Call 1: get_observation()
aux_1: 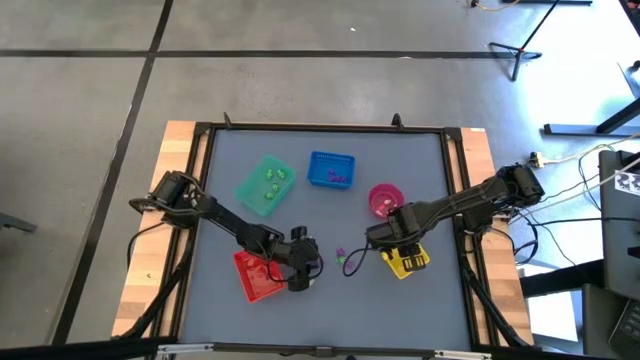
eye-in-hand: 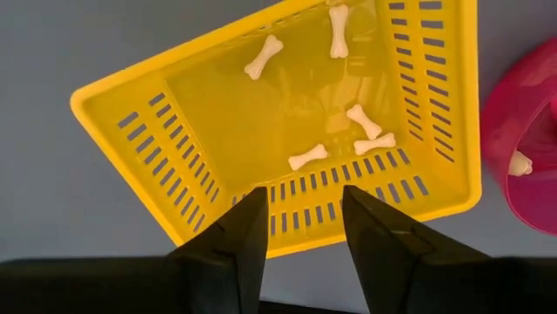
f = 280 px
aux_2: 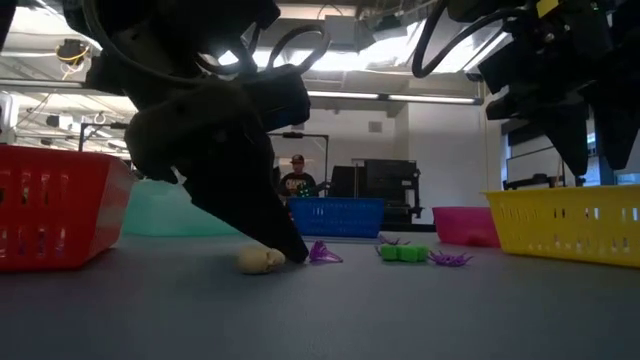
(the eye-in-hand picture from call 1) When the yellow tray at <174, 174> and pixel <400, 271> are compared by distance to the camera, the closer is pixel <400, 271>.
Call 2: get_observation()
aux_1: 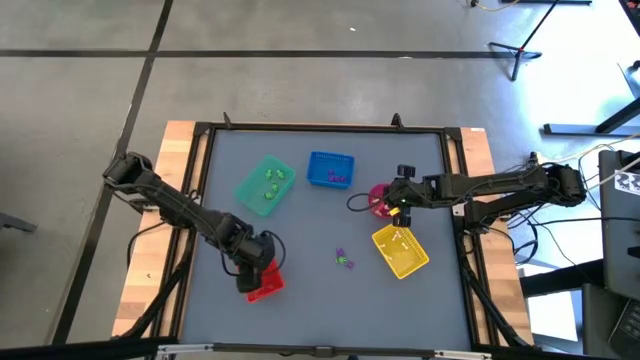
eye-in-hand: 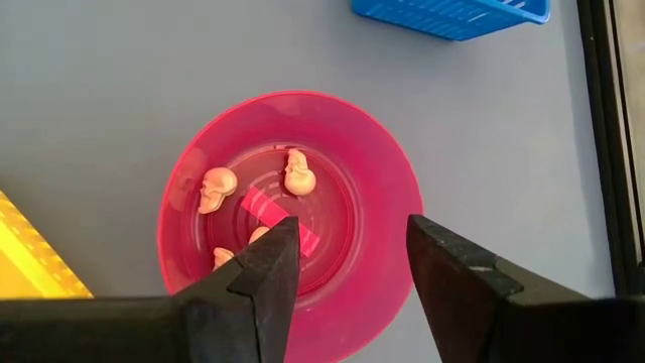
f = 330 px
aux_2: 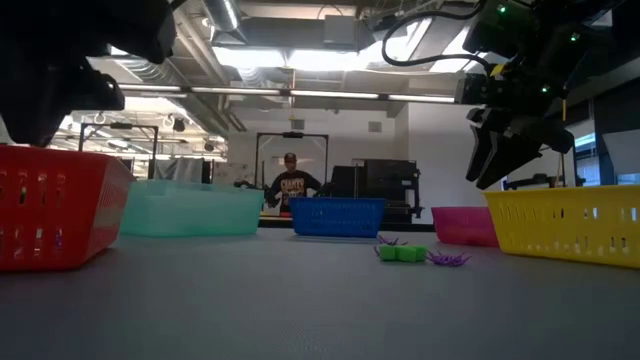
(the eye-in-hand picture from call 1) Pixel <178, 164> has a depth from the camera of 16.3 centimeters.
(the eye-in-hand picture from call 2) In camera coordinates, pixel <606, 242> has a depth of 27.5 centimeters.
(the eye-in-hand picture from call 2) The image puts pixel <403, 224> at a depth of 16.6 centimeters.
